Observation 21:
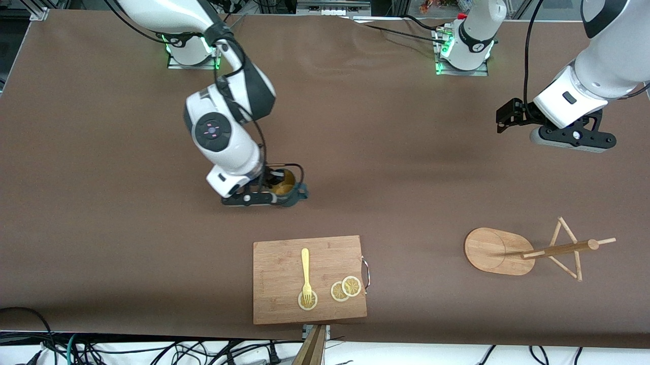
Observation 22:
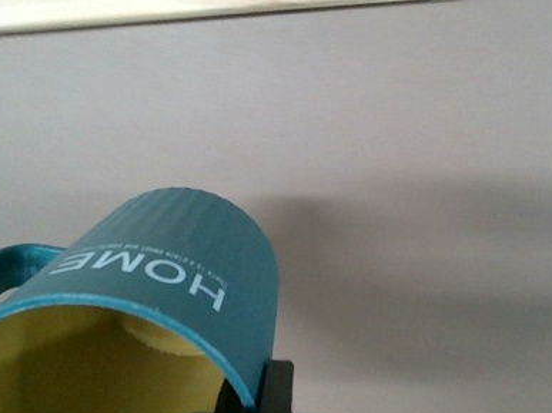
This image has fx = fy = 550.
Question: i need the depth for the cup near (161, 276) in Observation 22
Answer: About 0.138m from the camera.

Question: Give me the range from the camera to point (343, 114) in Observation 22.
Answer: 0.300m.

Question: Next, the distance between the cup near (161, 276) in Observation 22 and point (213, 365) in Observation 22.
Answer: About 0.093m.

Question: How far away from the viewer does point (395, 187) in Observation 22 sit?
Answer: Close to 0.303m.

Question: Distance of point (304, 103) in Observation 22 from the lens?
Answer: Looks like 0.302m.

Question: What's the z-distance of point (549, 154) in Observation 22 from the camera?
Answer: The depth is 0.288m.

